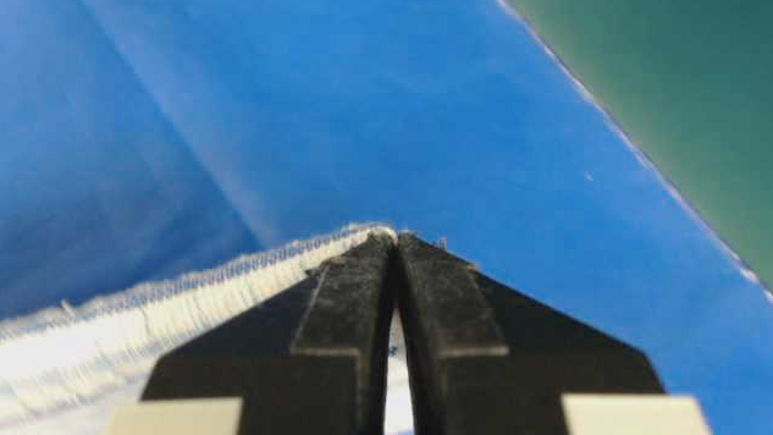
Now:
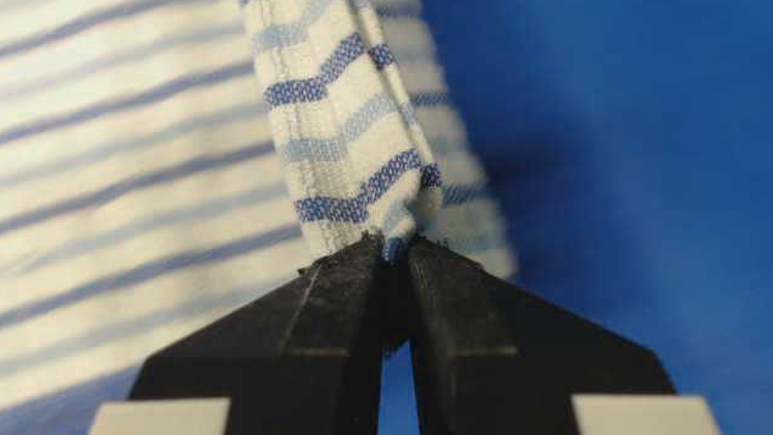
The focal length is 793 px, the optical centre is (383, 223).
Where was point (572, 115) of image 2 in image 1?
[222, 198]
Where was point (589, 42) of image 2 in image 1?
[224, 150]
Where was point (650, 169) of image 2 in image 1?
[278, 218]
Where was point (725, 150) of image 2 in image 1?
[323, 195]
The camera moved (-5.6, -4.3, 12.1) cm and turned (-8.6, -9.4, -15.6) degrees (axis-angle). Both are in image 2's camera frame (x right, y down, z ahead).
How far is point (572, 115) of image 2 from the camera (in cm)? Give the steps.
Same point in image 1: (222, 198)
Lens distortion: small
With the camera's turn undone = (222, 198) rotated by (8.6, 9.4, 15.6) degrees = (380, 55)
Parallax in x = 380 - 572 = -192 px
Pixels from centre = 380 - 383 = -3 px
Depth = (focal length * move right - pixels from centre * move ahead) / parallax = (793 * (-5.6) - (-3) * 12.1) / (-192) = (-4440.8 - (-36.3)) / (-192) = -4404.5 / (-192) = 22.9 cm
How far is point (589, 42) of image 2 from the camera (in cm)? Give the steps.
Same point in image 1: (224, 150)
Lens distortion: small
With the camera's turn undone = (224, 150) rotated by (8.6, 9.4, 15.6) degrees = (394, 8)
Parallax in x = 394 - 589 = -195 px
Pixels from centre = 394 - 383 = 11 px
Depth = (focal length * move right - pixels from centre * move ahead) / parallax = (793 * (-5.6) - 11 * 12.1) / (-195) = (-4440.8 - 133.1) / (-195) = -4573.9 / (-195) = 23.5 cm
